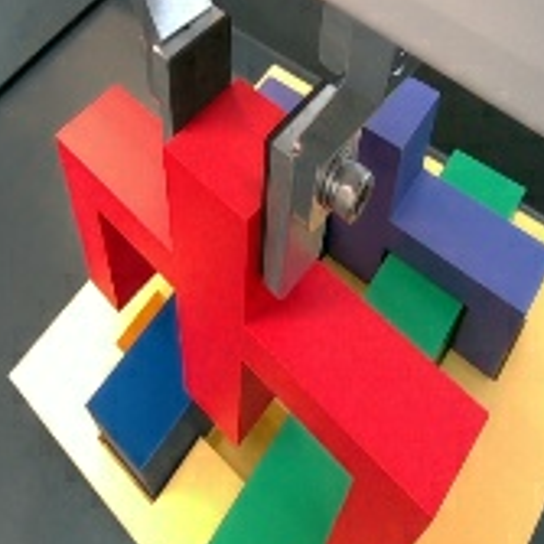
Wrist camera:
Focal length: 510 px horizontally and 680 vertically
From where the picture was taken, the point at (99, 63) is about 45.5 cm away.
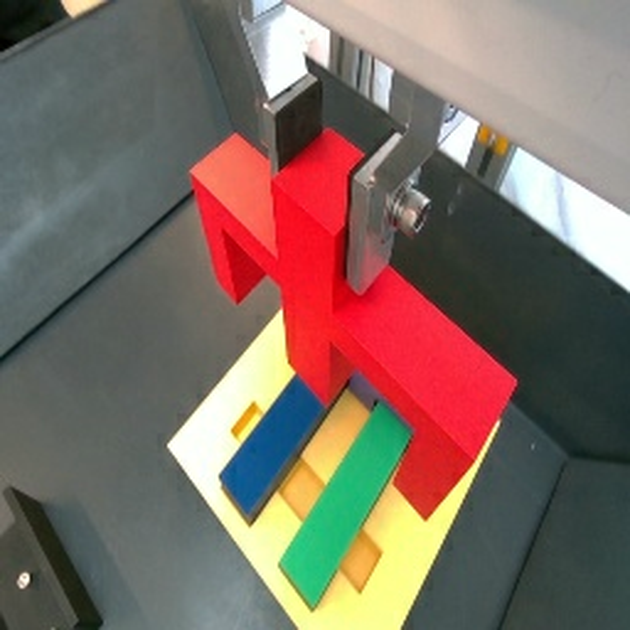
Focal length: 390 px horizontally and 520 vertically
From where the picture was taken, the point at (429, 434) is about 14.1 cm away.
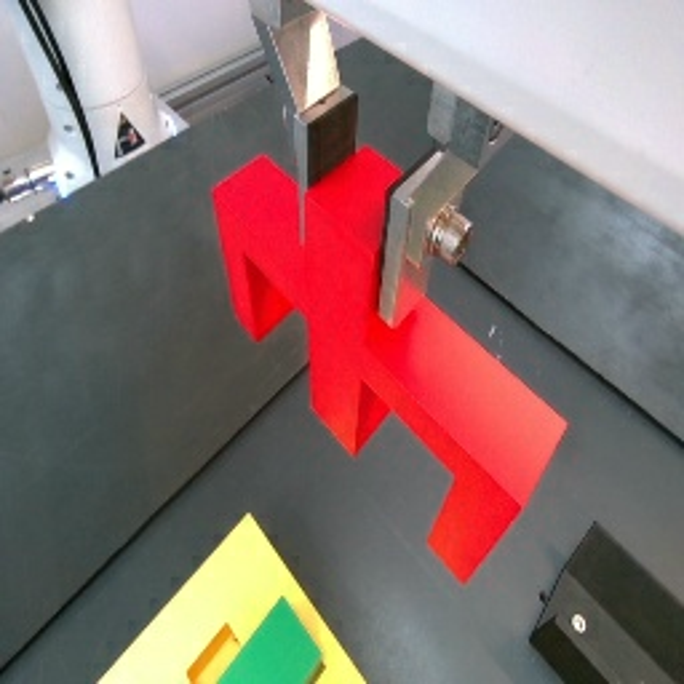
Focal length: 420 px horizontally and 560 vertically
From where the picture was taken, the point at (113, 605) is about 33.7 cm away.
